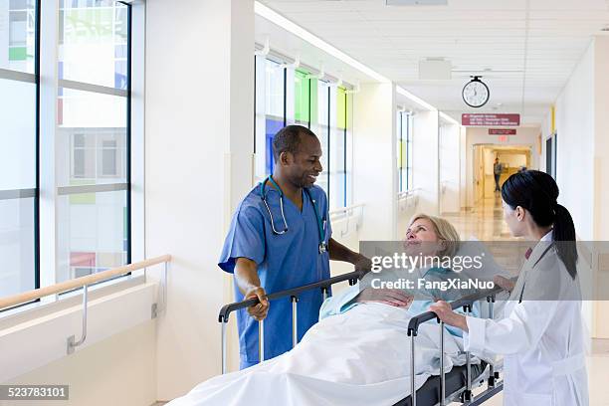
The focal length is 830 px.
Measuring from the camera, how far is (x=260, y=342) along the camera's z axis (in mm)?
3609

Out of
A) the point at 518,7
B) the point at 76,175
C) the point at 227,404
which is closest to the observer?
the point at 227,404

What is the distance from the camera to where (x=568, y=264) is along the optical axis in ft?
9.42

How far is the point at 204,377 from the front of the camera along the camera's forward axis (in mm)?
5422

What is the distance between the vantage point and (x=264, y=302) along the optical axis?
3.25 meters

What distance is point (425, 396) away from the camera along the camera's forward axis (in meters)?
3.32

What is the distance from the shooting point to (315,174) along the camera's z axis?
12.2 ft

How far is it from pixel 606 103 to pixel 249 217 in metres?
5.03

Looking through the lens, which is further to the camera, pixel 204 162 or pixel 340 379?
pixel 204 162

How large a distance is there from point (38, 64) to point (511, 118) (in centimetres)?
1548

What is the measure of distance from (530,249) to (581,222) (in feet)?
19.1

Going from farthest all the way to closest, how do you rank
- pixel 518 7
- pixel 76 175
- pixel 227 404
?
1. pixel 518 7
2. pixel 76 175
3. pixel 227 404

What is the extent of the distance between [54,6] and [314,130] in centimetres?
687

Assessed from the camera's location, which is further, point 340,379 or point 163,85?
point 163,85

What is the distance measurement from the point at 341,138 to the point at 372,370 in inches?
387

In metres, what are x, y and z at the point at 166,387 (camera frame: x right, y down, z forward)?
(-0.91, 1.22, 5.48)

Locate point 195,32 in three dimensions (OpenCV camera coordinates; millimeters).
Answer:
(-708, -1109, 5375)

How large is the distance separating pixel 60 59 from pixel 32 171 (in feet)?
2.47

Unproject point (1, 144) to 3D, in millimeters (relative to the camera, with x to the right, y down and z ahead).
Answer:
(-1523, -293, 4156)

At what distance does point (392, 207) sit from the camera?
12906mm

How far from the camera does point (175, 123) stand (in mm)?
5418

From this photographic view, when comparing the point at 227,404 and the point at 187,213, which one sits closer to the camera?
the point at 227,404

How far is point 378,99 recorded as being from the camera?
1280 centimetres
